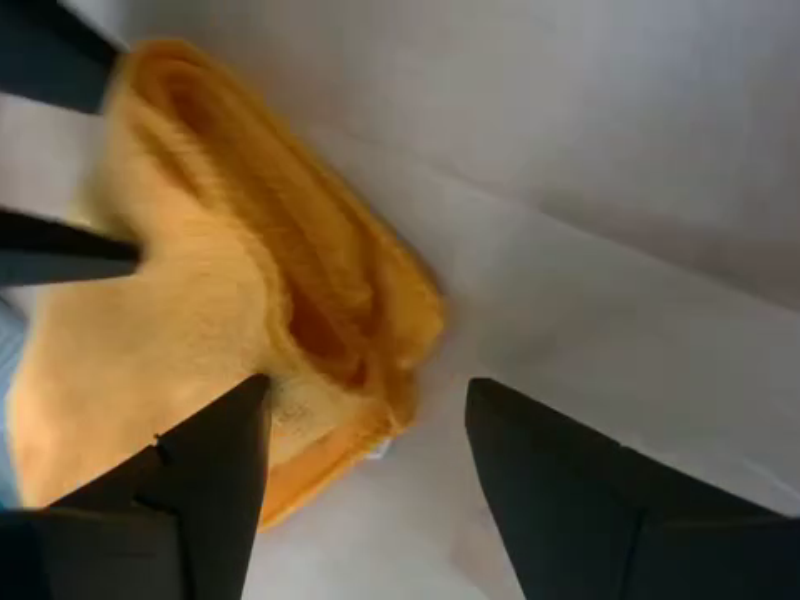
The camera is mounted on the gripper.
[INFO] the orange towel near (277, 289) sideways correction: left 0.02 metres
[INFO] wrist image vertical delta from the gripper axis to the orange towel: up 0.02 metres
